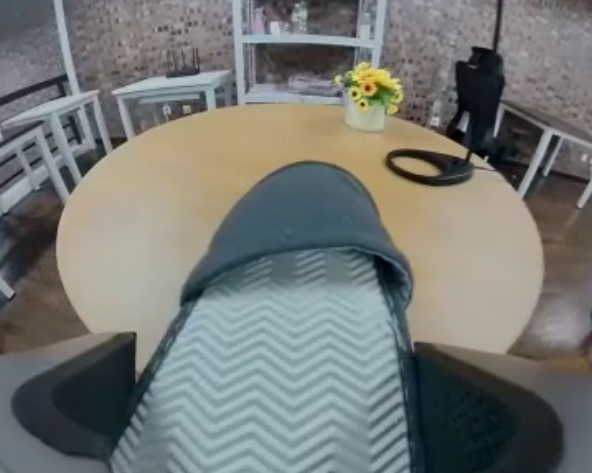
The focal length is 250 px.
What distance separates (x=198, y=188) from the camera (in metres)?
0.411

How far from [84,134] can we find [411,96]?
391.0cm

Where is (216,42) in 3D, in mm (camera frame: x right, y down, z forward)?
(-721, -1847, 1891)

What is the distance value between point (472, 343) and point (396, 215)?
0.696 feet

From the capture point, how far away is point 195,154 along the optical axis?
0.521 meters

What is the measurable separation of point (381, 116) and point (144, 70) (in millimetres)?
2715

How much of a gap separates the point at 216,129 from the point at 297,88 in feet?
4.304

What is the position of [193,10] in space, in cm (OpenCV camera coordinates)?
(-91.7, -211.3, 168.2)

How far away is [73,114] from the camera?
7.351 feet

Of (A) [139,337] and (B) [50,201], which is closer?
(A) [139,337]

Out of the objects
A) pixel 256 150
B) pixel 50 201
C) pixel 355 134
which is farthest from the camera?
pixel 50 201

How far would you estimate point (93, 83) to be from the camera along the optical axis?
2066 millimetres

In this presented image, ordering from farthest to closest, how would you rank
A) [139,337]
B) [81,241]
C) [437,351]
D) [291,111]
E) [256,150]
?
1. [291,111]
2. [256,150]
3. [81,241]
4. [139,337]
5. [437,351]

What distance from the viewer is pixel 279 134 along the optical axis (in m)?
0.627

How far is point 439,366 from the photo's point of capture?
68 mm

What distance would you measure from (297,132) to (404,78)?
2192mm

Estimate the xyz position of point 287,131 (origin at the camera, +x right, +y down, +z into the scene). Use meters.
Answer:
(-0.020, -0.289, 0.646)

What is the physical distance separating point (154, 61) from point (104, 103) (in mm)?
896

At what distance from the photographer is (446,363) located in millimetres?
68

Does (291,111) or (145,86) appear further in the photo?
(145,86)

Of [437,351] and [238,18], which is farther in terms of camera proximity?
[238,18]

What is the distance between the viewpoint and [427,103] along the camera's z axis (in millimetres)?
2221

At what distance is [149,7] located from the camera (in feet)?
5.288
